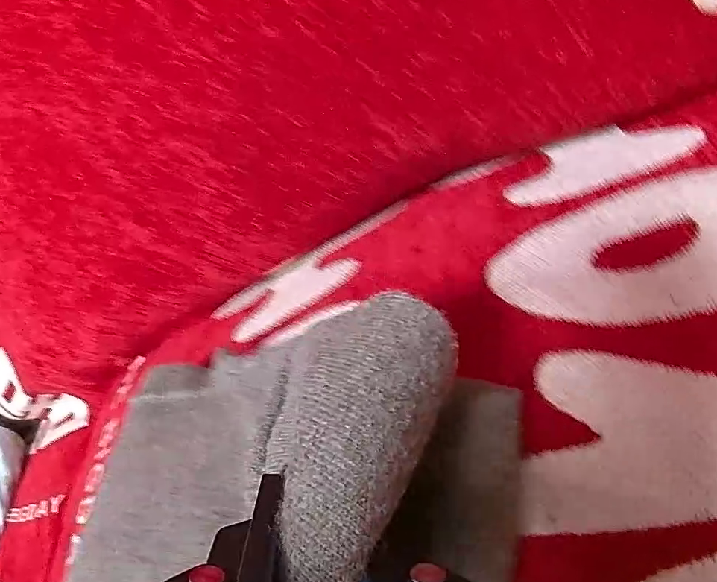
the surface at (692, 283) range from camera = 12.2 centimeters
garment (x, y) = (360, 399)
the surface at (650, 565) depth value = 8.3 centimeters
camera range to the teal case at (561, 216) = not in view
